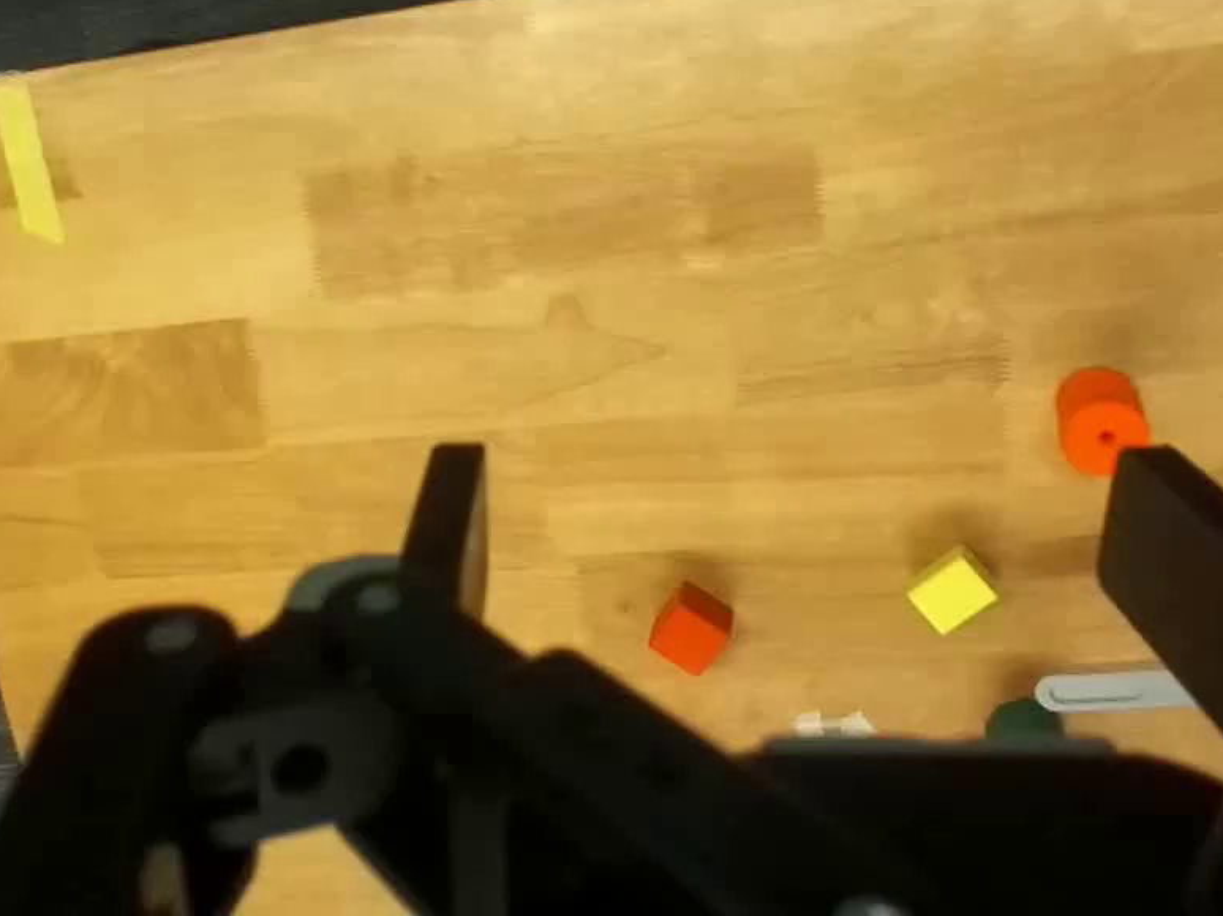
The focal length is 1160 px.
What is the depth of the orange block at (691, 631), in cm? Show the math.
Physical size ≈ 4.1 cm
Endpoints: (671, 662), (715, 596)
Size in the image = √((715 − 671)² + (662 − 596)²) = 79 px
Distance from the camera = focal length × physical size / size in the image = 1160 × 4.1 / 79 = 60.2 cm
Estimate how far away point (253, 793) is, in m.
0.112
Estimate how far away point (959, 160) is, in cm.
55.1
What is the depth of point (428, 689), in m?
0.099
